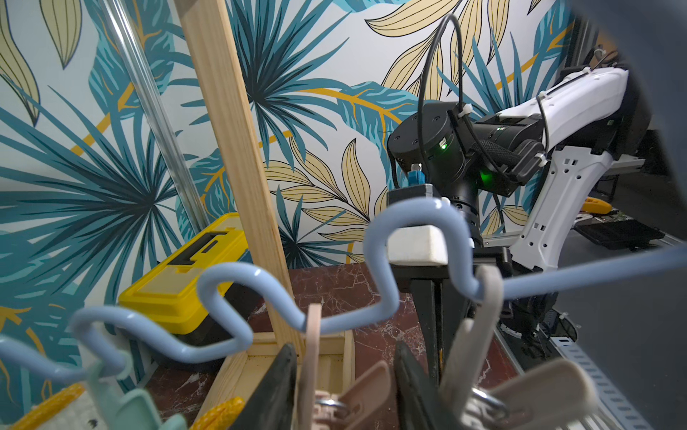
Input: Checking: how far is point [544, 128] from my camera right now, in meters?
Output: 0.276 m
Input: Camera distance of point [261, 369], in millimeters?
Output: 472 mm
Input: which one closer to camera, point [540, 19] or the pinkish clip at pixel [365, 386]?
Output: The pinkish clip at pixel [365, 386]
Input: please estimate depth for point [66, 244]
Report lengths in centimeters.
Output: 41.5 cm
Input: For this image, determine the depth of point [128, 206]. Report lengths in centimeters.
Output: 53.3 cm
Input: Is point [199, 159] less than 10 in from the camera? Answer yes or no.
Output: No
